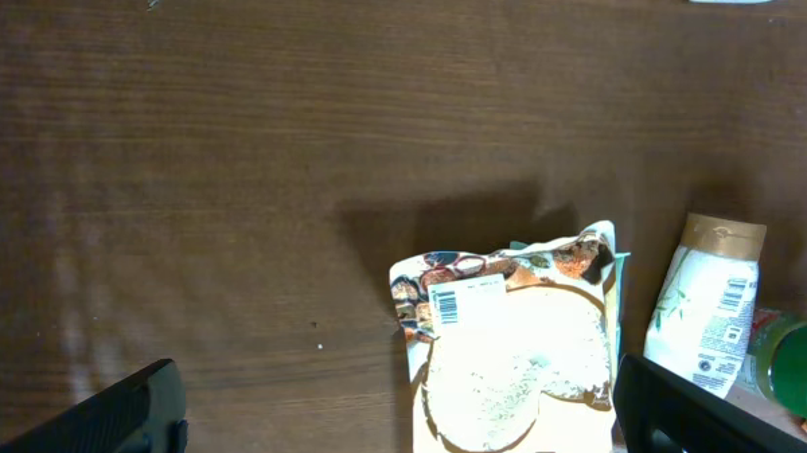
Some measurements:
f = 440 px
(1) With 40 centimeters more along my pointing direction, would I still be short of the gold cap at [718, 237]? Return a boolean.
Solution: false
(2) With 20 centimeters more along my pointing direction, would I still be short of the small barcode at [447, 300]? Return a boolean.
Solution: false
(3) Can you see if the small barcode at [447, 300] is left of the fingertips? Return a boolean.
Solution: false
(4) Am I to the right of the gold cap at [718, 237], meaning I should slide left? Return a boolean.
Solution: false
